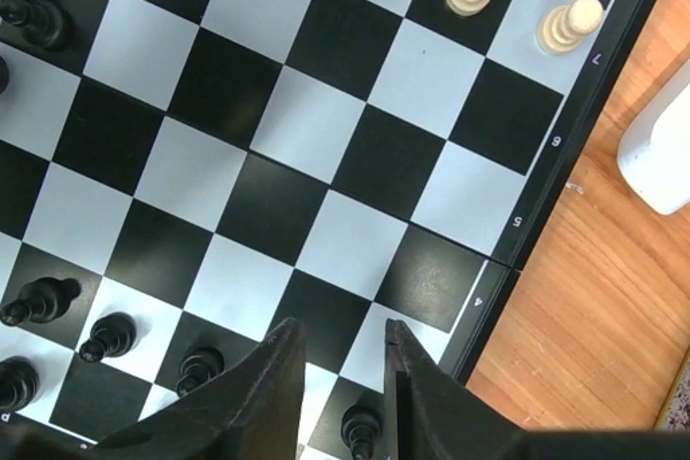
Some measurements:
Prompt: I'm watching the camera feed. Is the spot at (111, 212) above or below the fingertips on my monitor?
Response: above

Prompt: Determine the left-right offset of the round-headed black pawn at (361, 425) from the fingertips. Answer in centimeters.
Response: 0.4 centimetres right

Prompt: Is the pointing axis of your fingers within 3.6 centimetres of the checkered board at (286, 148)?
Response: yes

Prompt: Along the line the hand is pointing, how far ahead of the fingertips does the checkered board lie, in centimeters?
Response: 8.1 centimetres

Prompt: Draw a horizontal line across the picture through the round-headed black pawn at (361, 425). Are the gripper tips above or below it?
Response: above

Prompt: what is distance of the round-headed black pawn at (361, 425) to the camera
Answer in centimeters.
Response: 21.6 centimetres

